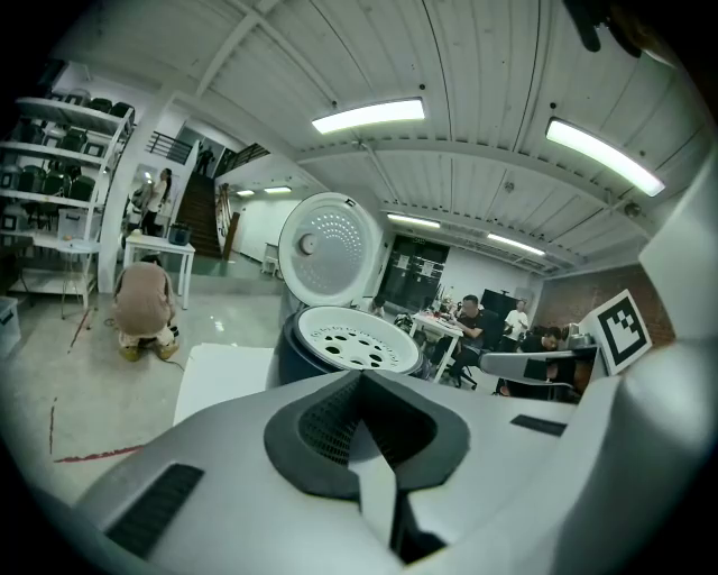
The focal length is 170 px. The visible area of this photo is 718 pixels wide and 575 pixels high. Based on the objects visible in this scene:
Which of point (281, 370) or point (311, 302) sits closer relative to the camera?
point (281, 370)

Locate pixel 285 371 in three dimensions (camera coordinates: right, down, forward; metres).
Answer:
(-0.101, 0.114, 0.204)

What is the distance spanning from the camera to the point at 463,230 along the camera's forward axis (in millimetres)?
3707

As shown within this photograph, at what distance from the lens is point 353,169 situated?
2.797 m

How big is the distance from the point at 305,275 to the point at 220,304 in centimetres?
260.0

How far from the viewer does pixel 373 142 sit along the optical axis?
1.941m

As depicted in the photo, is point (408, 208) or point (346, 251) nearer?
point (346, 251)

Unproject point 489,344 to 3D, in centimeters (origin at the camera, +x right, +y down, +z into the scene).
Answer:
(175.8, 78.2, 191.8)

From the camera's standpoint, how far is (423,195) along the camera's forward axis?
305.7 cm

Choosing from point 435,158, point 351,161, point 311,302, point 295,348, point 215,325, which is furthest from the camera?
point 351,161

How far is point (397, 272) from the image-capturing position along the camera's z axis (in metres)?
4.609

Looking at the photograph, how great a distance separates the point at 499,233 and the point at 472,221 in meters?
0.615

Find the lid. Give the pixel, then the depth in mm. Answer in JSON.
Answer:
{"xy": [333, 242], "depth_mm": 386}

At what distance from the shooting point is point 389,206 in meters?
3.865

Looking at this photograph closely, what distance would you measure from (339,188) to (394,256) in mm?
2290

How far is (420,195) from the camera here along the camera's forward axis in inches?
121.88

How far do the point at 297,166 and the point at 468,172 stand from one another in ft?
9.688

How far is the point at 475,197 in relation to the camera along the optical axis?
239.7 centimetres

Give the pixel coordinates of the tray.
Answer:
(349,334)
